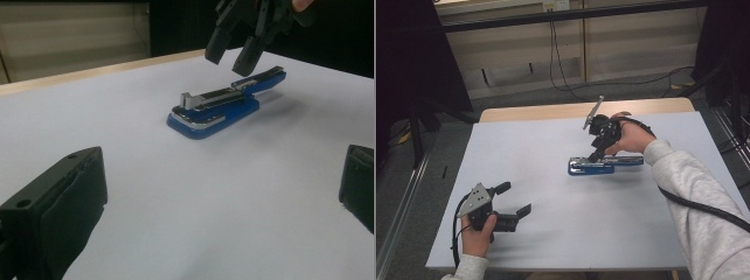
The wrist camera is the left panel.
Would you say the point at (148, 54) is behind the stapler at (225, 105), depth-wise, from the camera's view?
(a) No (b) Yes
b

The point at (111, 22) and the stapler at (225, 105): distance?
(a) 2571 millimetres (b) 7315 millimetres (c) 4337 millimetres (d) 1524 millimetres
d

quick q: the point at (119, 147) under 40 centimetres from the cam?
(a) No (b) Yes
b

